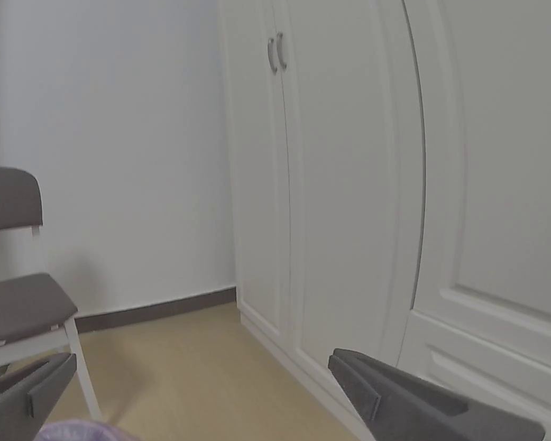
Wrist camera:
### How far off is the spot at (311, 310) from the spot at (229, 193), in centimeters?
Estimated: 77 cm.

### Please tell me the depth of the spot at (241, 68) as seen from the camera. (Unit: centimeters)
I'd estimate 91 cm.

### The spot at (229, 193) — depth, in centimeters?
Close to 136 cm.

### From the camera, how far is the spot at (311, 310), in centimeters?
I'd estimate 79 cm.

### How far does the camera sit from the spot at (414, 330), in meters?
That's 0.51 m.

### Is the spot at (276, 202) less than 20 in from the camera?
No

